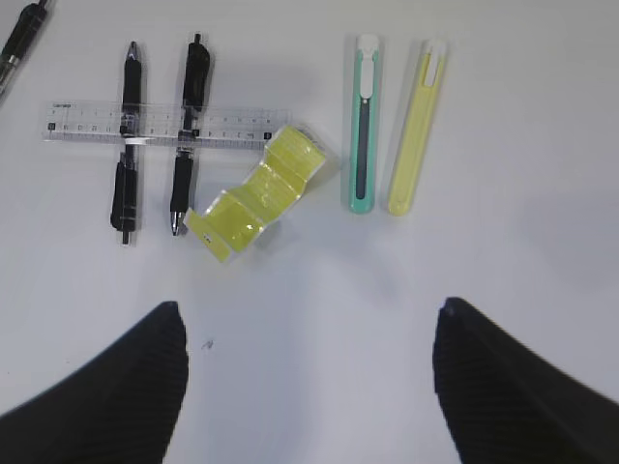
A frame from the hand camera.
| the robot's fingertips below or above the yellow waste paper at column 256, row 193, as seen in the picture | below |
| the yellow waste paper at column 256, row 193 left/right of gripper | left |
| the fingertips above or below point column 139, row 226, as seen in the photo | below |
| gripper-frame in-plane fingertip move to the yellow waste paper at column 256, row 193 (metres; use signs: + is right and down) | -0.031, 0.051 |
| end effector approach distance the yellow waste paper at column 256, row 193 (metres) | 0.208 |
